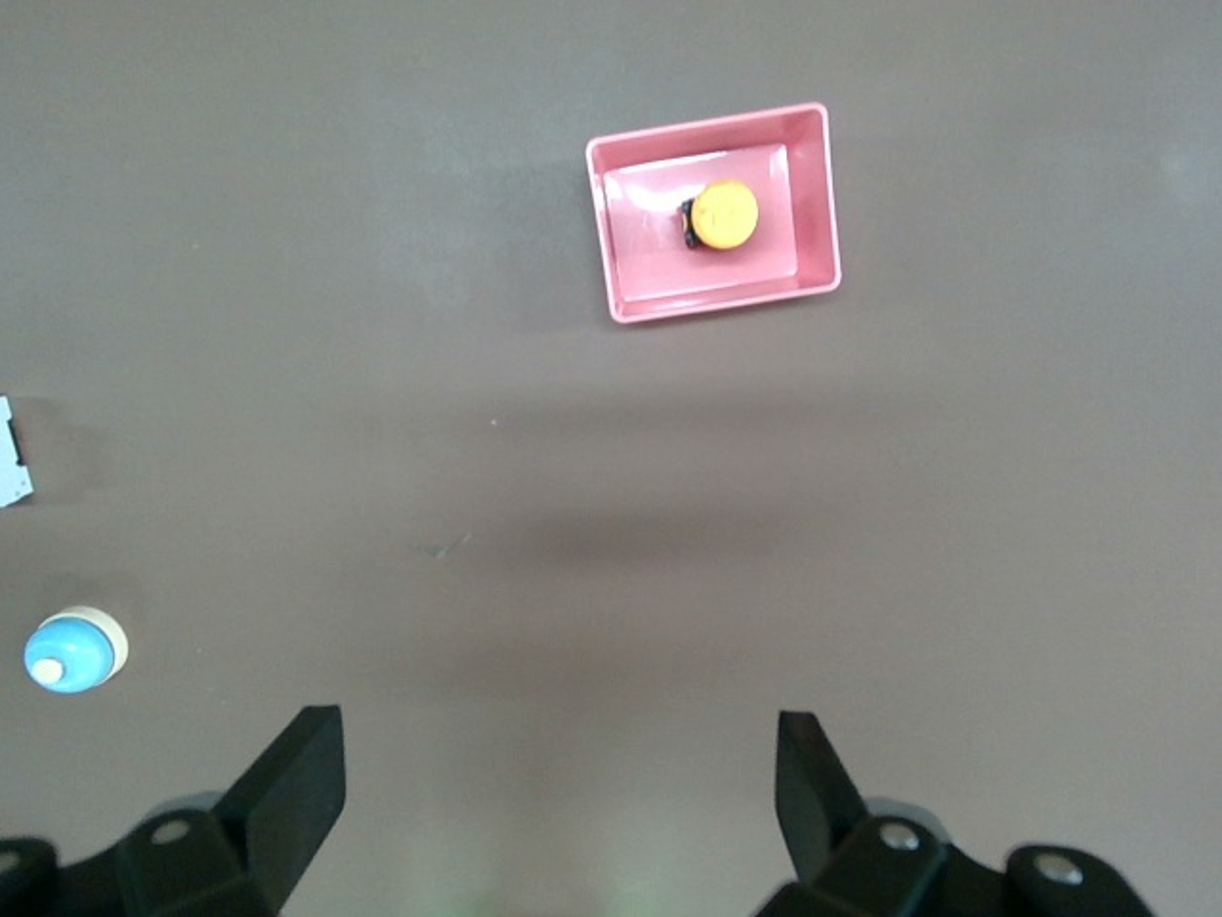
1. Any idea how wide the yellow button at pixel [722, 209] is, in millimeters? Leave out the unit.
38
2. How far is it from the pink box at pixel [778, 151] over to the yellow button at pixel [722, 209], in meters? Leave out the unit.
0.100
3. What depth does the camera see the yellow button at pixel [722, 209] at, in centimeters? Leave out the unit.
43.6
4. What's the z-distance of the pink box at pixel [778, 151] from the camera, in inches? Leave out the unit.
19.7
